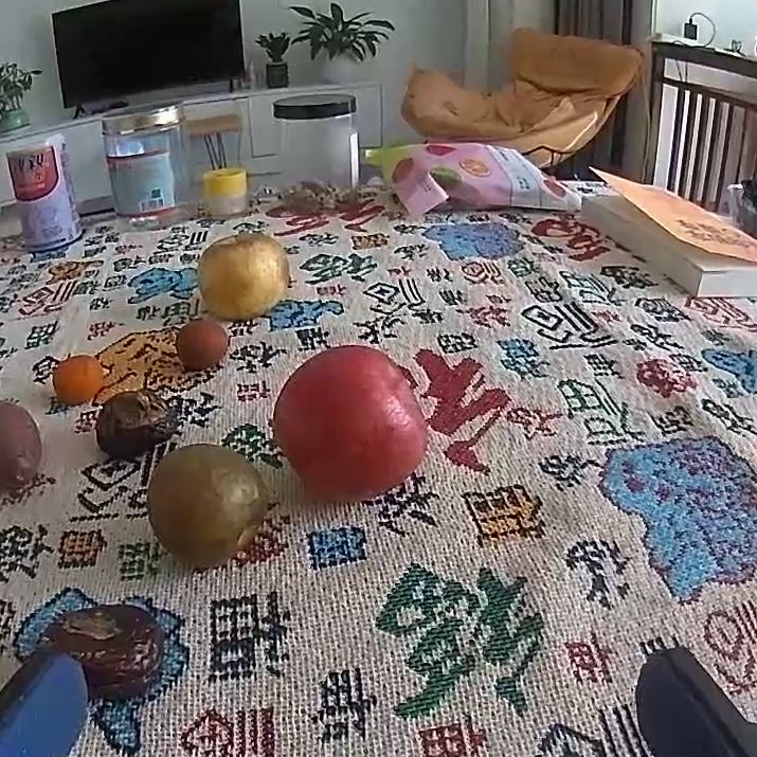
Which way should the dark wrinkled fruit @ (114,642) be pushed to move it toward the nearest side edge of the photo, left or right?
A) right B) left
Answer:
B
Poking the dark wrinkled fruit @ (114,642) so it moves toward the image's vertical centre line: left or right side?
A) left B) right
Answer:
A
